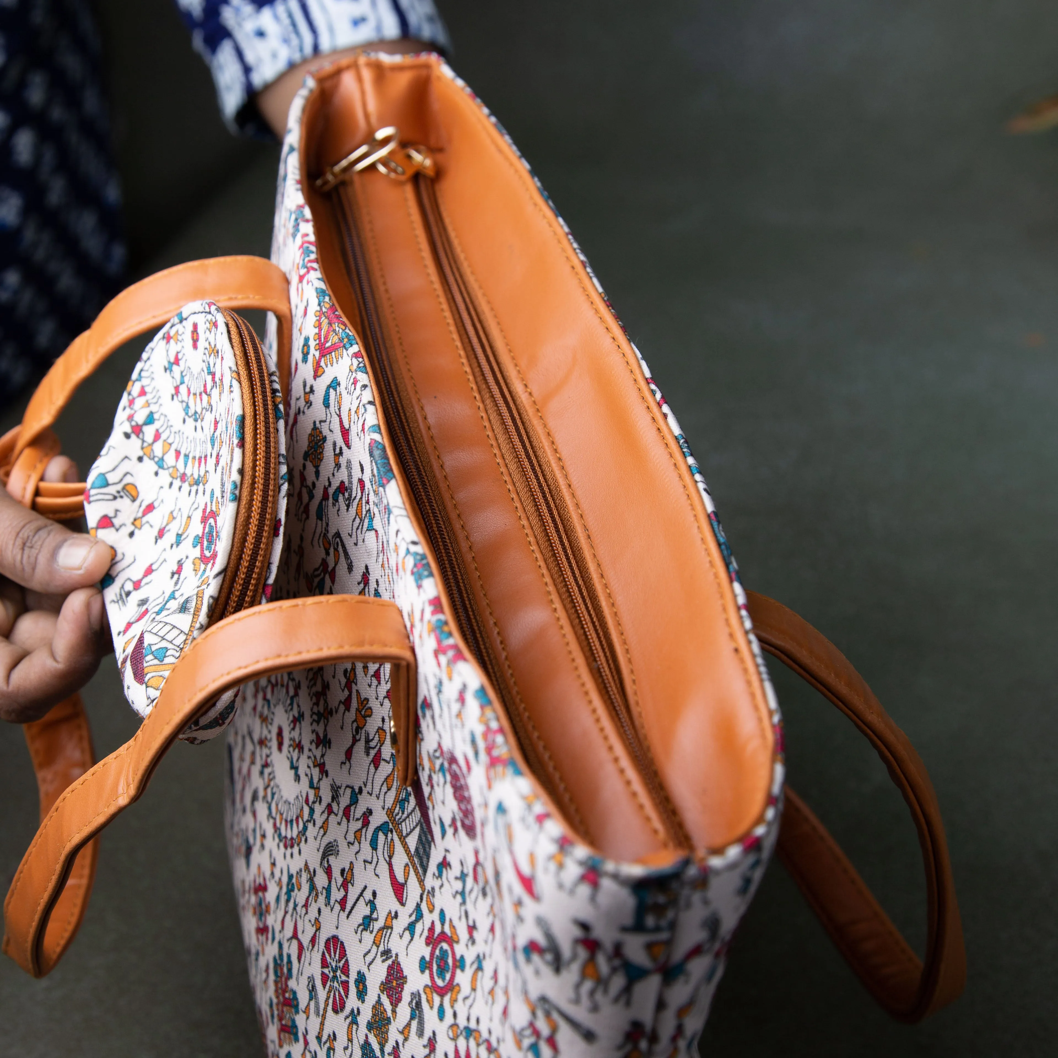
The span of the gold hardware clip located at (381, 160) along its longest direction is 4.0 centimetres.
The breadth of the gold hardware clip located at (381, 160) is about 1.5 centimetres.
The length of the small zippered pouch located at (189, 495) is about 12.4 centimetres.
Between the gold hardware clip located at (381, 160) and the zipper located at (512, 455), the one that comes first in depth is the zipper.
